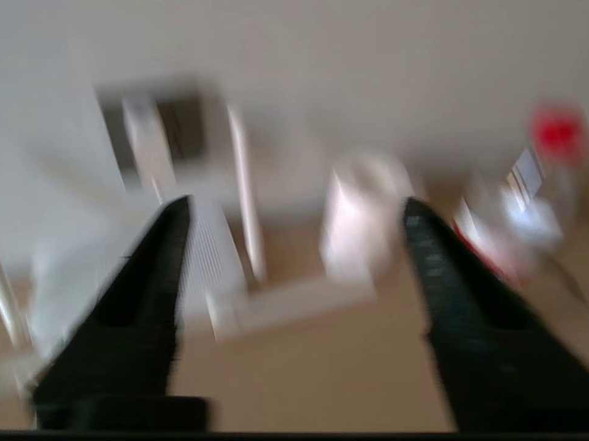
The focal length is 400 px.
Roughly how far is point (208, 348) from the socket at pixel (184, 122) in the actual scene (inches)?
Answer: Around 8.5 in, point to point.
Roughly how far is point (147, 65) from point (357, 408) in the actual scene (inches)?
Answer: Around 13.3 in, point to point.
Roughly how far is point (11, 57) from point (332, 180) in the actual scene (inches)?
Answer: Around 13.2 in, point to point.
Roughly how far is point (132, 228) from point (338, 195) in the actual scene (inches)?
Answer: Around 8.9 in, point to point.
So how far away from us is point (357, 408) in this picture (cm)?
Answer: About 33.0 cm from the camera.
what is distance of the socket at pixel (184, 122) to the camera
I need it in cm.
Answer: Approximately 37.6 cm.
